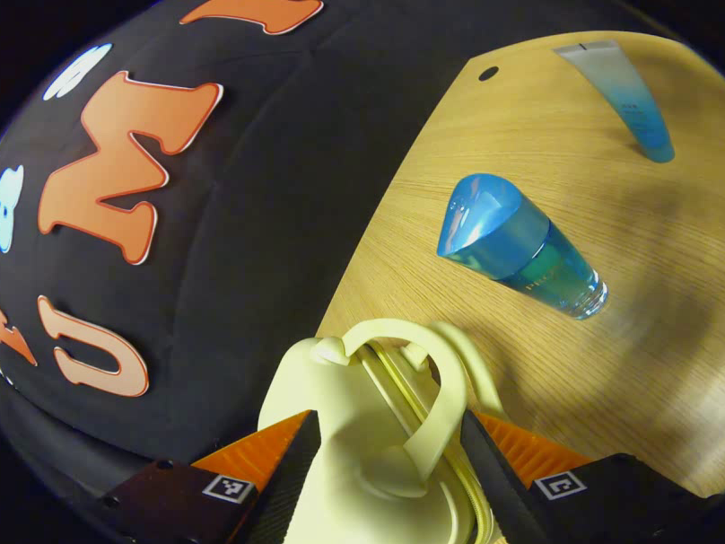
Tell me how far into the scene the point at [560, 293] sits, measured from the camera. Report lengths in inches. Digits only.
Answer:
5.3
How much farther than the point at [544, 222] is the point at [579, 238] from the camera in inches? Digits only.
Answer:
3.8
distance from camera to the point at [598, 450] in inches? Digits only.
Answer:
4.6
